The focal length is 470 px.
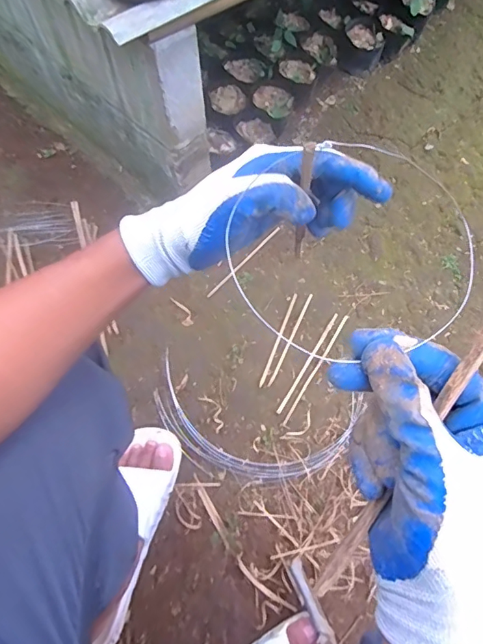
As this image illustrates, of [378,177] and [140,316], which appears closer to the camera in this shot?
[378,177]

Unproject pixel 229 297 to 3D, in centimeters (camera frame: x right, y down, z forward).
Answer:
(-2.1, -5.0, 88.9)

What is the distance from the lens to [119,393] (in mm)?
454

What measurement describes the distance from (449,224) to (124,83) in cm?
66.6

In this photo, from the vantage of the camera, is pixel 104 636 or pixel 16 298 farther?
pixel 104 636

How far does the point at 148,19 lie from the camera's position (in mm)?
523

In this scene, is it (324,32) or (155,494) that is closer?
(155,494)

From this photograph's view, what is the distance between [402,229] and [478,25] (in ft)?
2.227

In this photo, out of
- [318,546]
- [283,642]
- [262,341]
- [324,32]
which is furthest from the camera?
[324,32]

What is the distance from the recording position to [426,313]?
851 millimetres

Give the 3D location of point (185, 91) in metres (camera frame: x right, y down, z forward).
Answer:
(-0.084, -0.346, 0.674)

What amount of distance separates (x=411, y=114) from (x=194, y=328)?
0.698 metres

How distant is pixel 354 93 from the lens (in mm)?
1027

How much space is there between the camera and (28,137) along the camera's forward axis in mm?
1039

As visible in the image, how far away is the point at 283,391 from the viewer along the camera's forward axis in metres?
0.818

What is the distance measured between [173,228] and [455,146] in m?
0.906

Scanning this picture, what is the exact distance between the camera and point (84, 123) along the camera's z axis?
0.950m

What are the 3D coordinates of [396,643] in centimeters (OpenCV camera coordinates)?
(7.9, 15.9, 25.5)

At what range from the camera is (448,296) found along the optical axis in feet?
2.808

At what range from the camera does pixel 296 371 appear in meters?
0.825

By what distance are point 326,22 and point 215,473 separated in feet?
3.159

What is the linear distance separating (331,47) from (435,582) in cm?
105.1

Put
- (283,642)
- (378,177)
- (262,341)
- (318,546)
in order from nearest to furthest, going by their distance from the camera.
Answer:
(378,177) → (283,642) → (318,546) → (262,341)
